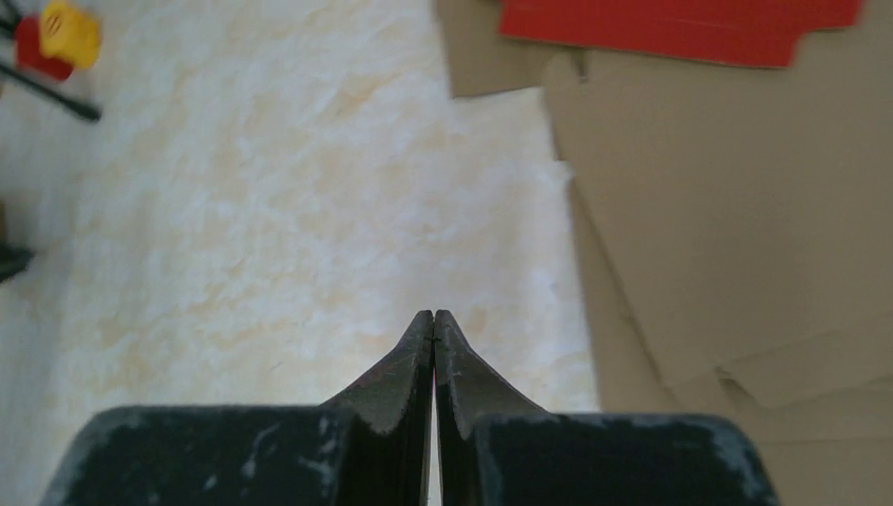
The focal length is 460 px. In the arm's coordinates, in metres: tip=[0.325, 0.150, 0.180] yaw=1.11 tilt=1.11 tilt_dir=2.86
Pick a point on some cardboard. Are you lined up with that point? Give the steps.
Cardboard: at (730, 158)
Where the gripper would land if it went straight down: (522, 335)
Error right in the picture ≈ 0.130 m
Error up in the picture ≈ 0.102 m
Picture right, in the arm's axes = (cos(yaw), sin(yaw)) = (cos(1.11), sin(1.11)) = (0.445, 0.896)
Picture up, in the arm's axes = (-sin(yaw), cos(yaw)) = (-0.896, 0.445)
Move = error right × picture right + error up × picture up = 0.130 × (0.445, 0.896) + 0.102 × (-0.896, 0.445) = (-0.034, 0.162) m
Goal = tip + move = (0.325, 0.150) + (-0.034, 0.162) = (0.291, 0.312) m
Distance to move = √((-0.034)² + 0.162²) = 0.166 m
Lined up (within 0.02 m)? 0.166 ≥ 0.02, so no
